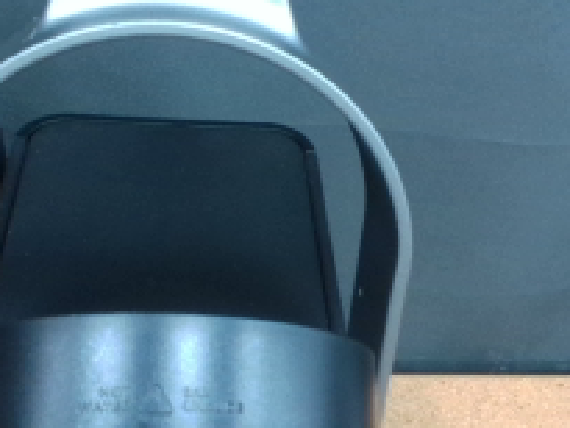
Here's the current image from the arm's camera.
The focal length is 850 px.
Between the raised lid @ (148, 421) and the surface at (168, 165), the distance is 18.1 centimeters.
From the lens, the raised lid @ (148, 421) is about 15.7 centimeters away.
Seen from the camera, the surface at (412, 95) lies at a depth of 53.8 centimeters.
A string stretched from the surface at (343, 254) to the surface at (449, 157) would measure 10.3 centimeters.
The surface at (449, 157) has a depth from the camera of 56.5 centimeters.
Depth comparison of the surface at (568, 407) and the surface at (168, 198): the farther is the surface at (568, 407).
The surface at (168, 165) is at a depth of 32.8 centimeters.
